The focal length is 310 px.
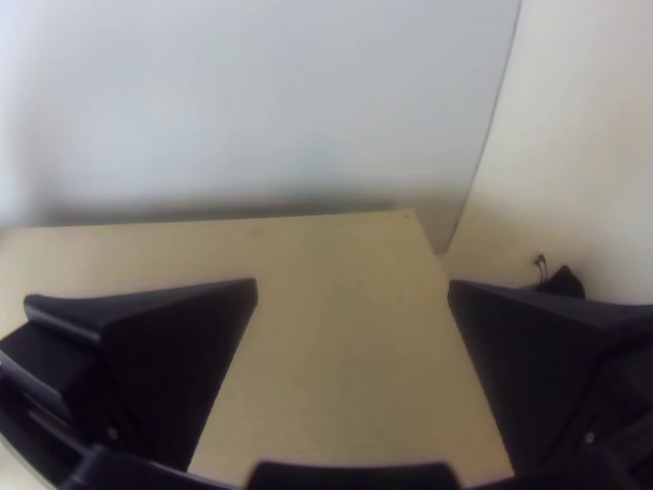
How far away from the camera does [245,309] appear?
0.100 metres

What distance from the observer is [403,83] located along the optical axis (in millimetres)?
608

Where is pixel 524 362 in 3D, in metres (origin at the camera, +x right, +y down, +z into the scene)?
(0.047, 0.030, 0.061)

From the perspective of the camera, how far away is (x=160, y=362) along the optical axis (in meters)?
0.060

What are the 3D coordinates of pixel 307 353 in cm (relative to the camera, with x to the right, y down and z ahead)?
(-2.8, 14.8, 40.8)

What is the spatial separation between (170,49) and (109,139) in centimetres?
28.5

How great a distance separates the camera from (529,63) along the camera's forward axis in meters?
0.552

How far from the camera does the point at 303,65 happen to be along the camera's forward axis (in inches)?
22.09

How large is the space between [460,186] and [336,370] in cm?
67.8

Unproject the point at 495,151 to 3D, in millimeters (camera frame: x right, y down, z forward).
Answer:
(470, -251, 748)

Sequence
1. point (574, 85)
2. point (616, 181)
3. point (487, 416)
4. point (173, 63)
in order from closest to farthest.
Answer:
1. point (487, 416)
2. point (173, 63)
3. point (574, 85)
4. point (616, 181)

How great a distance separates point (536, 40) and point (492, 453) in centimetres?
85.4

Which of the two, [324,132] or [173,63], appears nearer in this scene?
[173,63]

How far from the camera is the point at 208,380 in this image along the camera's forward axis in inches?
3.01

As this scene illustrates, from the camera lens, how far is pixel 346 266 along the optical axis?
518mm

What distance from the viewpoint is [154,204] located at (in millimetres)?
766

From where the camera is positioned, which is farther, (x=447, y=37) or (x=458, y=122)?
(x=458, y=122)

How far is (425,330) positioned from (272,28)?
60.6 cm

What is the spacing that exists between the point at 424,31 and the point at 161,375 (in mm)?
703

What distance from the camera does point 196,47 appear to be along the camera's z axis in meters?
0.498

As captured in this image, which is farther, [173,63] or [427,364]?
[173,63]

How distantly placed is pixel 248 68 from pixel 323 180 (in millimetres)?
336

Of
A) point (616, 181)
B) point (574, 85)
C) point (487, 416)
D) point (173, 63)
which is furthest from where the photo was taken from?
point (616, 181)
